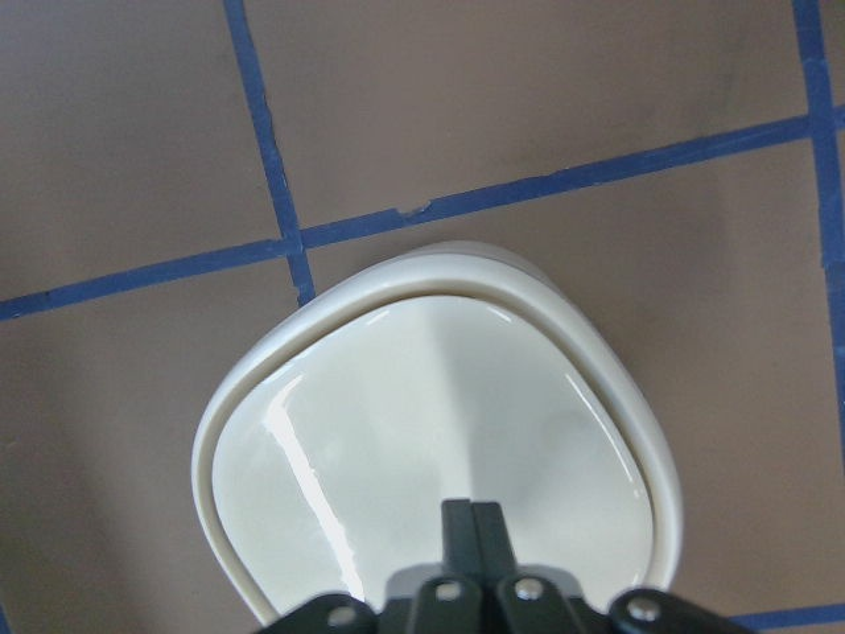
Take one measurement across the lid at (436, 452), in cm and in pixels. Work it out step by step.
Physical size ≈ 11.6 cm
Edges: (214, 457), (628, 449)
Size in pixels = √((628 − 214)² + (457 − 449)²) = 414 px
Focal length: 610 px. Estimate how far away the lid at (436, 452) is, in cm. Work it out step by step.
Depth = focal length × physical size ÷ size in pixels = 610 × 11.6 ÷ 414 = 17.1 cm
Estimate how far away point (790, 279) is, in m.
0.274
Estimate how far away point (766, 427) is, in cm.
28.8
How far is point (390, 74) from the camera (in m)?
0.276
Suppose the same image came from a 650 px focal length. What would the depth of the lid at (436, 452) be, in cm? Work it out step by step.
Depth = focal length × physical size ÷ size in pixels = 650 × 11.6 ÷ 414 = 18.2 cm
